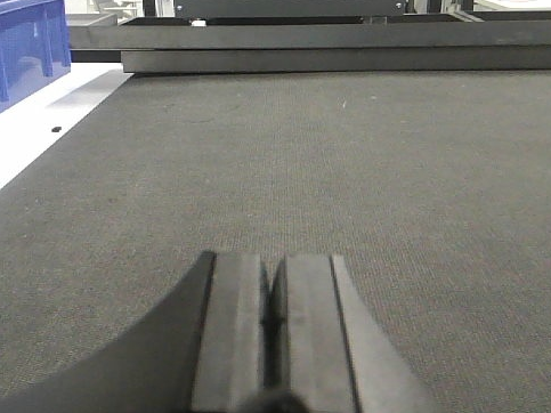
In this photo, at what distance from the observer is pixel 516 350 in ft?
1.046

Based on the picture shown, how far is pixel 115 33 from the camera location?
0.929 metres

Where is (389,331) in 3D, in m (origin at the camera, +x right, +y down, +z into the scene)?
(0.066, 0.072, 0.332)

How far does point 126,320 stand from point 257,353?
0.926ft

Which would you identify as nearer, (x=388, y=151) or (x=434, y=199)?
(x=434, y=199)

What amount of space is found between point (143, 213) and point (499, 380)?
30.5cm

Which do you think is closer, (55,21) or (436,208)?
(436,208)

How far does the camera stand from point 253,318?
0.299 ft

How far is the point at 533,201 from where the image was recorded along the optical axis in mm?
498

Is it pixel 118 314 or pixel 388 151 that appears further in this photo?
pixel 388 151

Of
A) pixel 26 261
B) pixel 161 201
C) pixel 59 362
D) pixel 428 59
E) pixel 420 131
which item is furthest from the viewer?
pixel 428 59

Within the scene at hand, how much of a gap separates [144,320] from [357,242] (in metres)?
0.345

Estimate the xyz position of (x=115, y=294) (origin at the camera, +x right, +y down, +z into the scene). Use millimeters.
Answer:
(-105, 58, 370)

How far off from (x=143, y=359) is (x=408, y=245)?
36.5 cm

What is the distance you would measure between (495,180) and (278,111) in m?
0.323

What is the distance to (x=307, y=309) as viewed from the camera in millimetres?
96

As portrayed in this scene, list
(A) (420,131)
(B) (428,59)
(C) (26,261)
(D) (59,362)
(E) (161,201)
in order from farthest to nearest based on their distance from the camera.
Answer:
(B) (428,59)
(A) (420,131)
(E) (161,201)
(C) (26,261)
(D) (59,362)

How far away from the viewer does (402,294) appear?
0.366 m

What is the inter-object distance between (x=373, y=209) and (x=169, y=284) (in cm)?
19.2

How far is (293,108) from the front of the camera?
776 millimetres

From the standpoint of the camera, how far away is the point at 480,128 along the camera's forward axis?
68.5 centimetres

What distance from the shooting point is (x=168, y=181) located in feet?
1.802

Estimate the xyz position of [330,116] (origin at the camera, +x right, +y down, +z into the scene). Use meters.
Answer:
(0.073, -0.119, 0.739)
